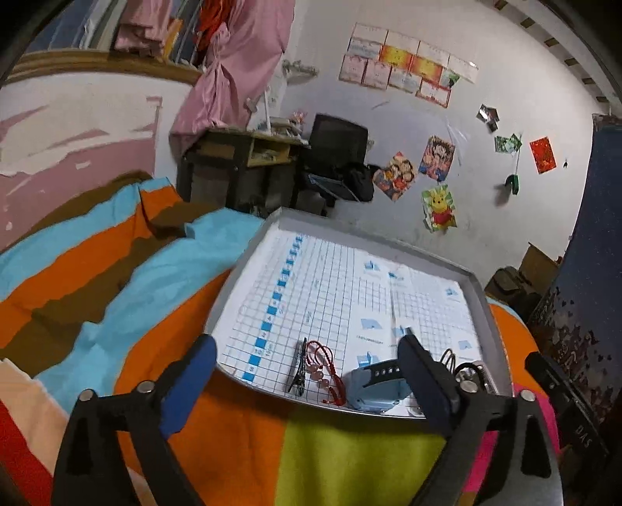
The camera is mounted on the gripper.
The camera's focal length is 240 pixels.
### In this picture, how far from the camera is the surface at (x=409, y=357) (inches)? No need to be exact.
3 inches

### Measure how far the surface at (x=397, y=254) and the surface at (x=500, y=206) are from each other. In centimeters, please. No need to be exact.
212 centimeters

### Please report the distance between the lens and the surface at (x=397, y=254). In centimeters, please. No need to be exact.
35 centimeters

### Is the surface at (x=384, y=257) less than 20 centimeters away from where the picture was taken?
no

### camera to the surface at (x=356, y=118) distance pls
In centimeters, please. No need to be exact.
166 centimeters

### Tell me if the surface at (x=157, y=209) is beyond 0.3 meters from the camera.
yes

